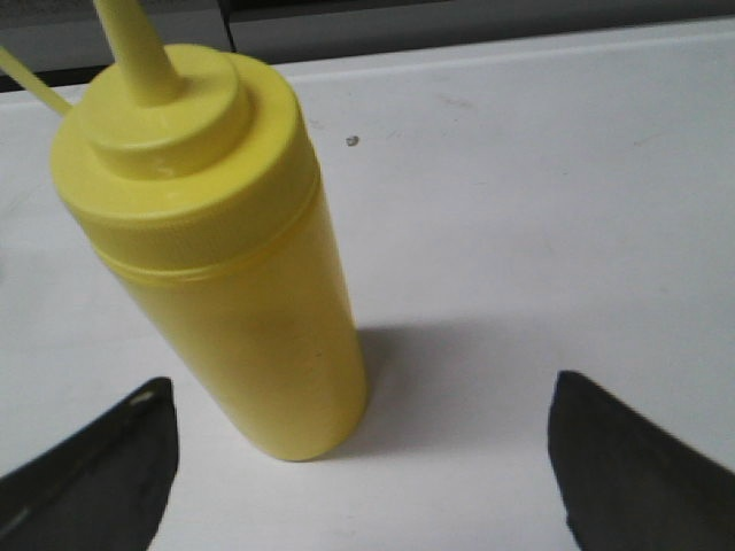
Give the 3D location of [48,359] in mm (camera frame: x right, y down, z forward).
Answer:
(-163, 48, 285)

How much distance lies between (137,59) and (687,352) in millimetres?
248

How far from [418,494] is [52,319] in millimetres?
211

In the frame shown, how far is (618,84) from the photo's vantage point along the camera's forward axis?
376mm

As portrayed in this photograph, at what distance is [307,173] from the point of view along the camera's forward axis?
146 mm

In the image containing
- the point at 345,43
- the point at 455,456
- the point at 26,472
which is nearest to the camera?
the point at 26,472

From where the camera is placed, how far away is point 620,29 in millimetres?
411

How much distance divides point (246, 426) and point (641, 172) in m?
0.257

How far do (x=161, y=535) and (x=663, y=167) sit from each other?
0.317 meters

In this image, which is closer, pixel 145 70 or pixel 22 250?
pixel 145 70

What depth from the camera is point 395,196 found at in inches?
13.11

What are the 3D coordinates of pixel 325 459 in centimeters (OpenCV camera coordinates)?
(-2.0, 8.4, 24.2)

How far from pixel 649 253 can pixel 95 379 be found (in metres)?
0.284

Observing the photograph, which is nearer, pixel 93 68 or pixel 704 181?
pixel 704 181

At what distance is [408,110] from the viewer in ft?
1.250

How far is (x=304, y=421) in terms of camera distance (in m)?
0.215

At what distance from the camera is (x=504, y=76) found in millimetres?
393

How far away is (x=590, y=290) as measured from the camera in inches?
11.03

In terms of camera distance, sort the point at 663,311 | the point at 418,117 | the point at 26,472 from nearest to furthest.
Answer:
the point at 26,472 → the point at 663,311 → the point at 418,117

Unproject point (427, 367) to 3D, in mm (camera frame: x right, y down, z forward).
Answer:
(26, 49, 263)

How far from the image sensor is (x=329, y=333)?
190 mm

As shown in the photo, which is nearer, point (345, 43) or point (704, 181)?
point (704, 181)

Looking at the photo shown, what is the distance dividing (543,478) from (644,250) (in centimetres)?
13.3
